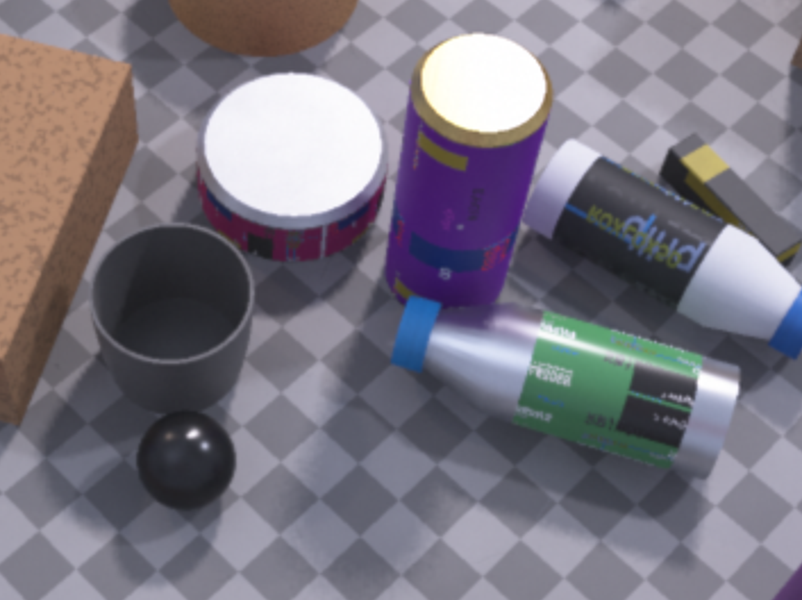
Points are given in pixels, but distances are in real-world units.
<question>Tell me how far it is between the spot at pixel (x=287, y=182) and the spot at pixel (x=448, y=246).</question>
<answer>about 9 cm</answer>
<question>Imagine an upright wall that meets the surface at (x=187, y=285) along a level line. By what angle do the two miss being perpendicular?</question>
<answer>about 82 deg</answer>
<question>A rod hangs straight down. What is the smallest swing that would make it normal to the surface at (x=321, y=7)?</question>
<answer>about 89 deg</answer>
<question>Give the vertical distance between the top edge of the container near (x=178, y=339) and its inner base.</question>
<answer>about 5 cm</answer>
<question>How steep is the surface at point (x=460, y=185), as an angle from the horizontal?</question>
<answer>about 90 deg</answer>
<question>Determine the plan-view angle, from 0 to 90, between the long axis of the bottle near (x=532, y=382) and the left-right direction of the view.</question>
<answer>about 16 deg</answer>
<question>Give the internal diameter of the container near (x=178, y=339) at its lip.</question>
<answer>about 6 cm</answer>
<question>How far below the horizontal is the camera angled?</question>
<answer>about 58 deg</answer>
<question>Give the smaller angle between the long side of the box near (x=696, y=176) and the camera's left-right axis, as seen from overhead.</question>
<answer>about 54 deg</answer>
